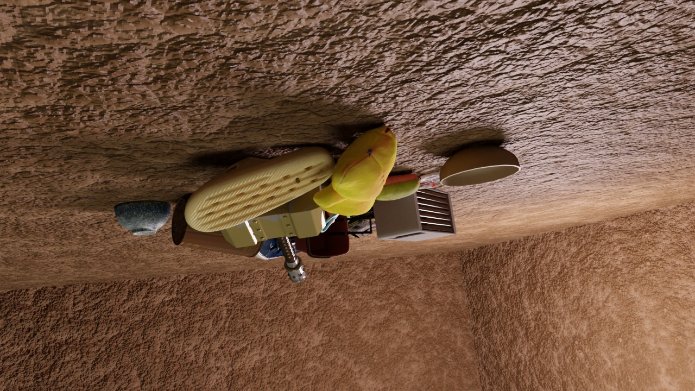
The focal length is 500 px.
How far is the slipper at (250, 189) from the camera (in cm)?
82.7
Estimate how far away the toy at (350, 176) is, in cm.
80.4
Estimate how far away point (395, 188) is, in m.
1.054
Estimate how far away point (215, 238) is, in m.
1.010
